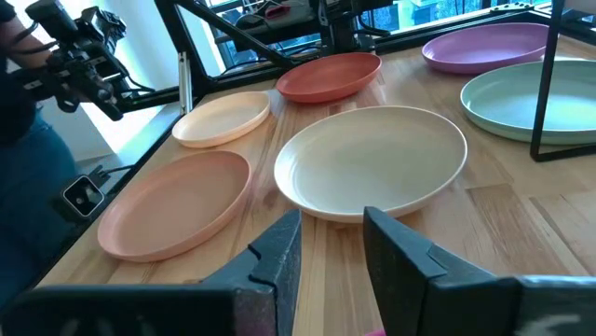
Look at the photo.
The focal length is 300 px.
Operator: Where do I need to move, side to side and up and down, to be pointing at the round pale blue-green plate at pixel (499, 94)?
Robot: Right by 25 cm, then up by 1 cm
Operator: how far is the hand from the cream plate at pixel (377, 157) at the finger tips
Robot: 26 cm
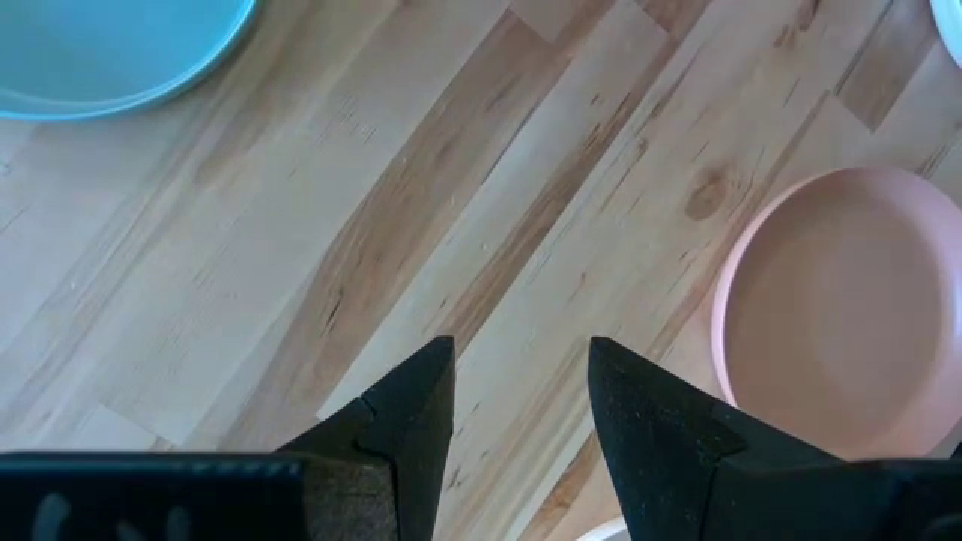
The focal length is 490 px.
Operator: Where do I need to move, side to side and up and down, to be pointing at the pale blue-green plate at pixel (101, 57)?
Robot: Left by 18 cm, then up by 7 cm
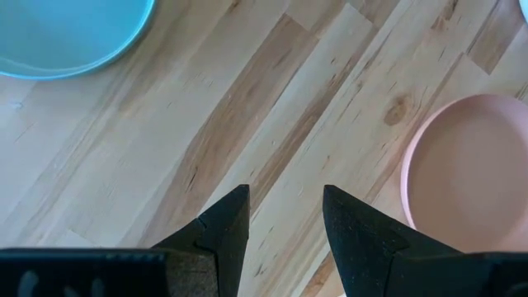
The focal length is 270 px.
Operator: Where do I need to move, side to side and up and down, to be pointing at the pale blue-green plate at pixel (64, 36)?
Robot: Left by 18 cm, then up by 7 cm
